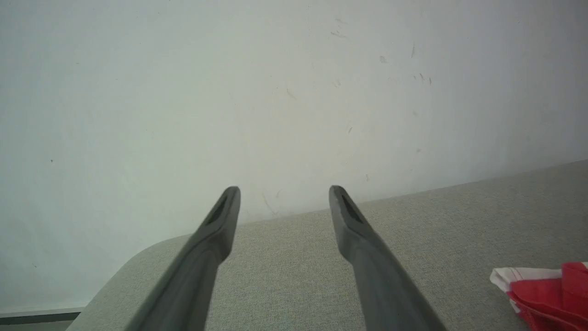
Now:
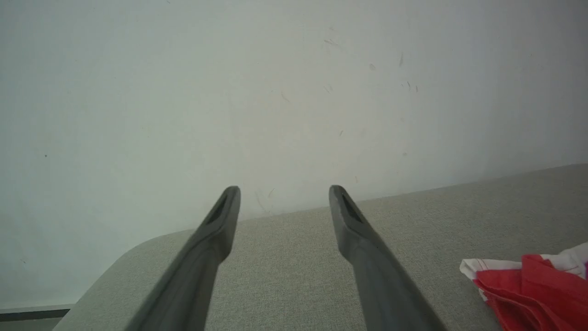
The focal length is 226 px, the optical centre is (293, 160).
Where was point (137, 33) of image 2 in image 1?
[137, 33]
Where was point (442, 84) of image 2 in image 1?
[457, 75]
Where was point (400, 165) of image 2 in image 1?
[413, 162]
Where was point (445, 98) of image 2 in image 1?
[460, 89]
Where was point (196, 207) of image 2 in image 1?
[203, 209]
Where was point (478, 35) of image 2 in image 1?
[494, 21]
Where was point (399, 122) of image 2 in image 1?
[412, 117]
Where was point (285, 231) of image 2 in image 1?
[294, 234]
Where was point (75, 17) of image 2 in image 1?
[74, 19]
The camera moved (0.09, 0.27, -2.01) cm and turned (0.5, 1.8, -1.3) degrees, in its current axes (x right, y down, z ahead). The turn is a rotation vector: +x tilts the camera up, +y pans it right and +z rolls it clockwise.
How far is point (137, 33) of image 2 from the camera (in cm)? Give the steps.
In image 1: (137, 33)
Lens distortion: too large to triangulate
Depth by eye ≈ 46.8 cm
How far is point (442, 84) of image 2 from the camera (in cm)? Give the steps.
In image 1: (457, 75)
Lens distortion: small
Corrected for the turn = (457, 75) rotated by (-0.5, -1.8, 1.3) degrees = (448, 83)
Parallax in x = 448 − 442 = 6 px, too small to triangulate
Depth by eye ≈ 50.5 cm
